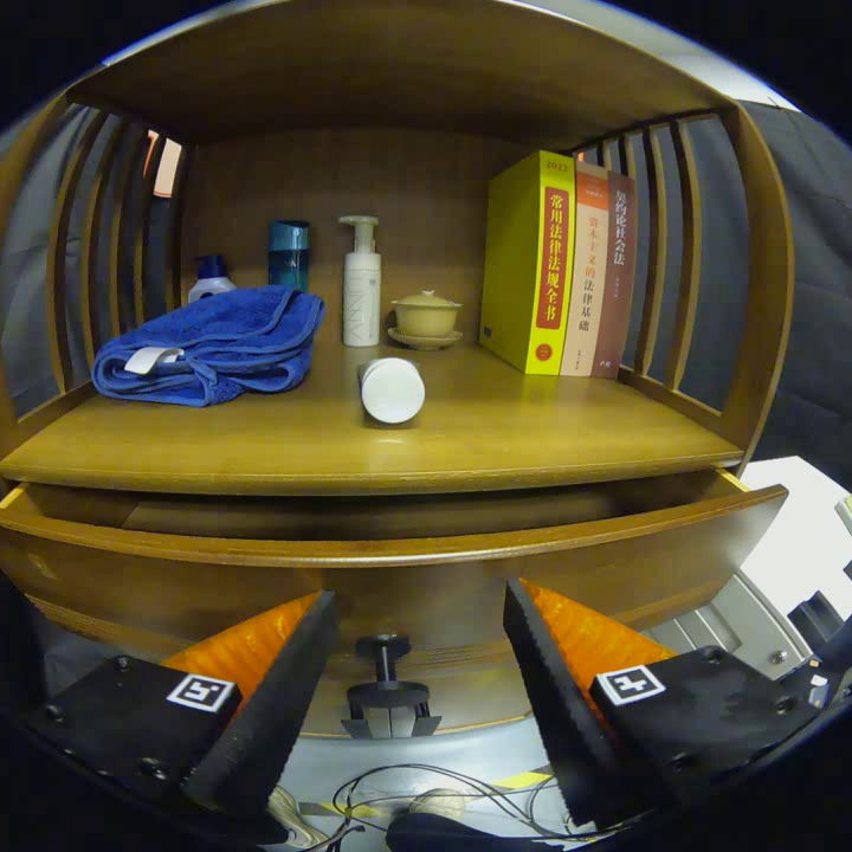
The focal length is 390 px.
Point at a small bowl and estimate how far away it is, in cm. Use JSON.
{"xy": [425, 311], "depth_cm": 40.9}
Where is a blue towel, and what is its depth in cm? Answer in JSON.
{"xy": [241, 329], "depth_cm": 26.6}
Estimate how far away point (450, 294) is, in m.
0.48
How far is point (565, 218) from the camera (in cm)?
29.5
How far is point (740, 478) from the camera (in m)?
0.22
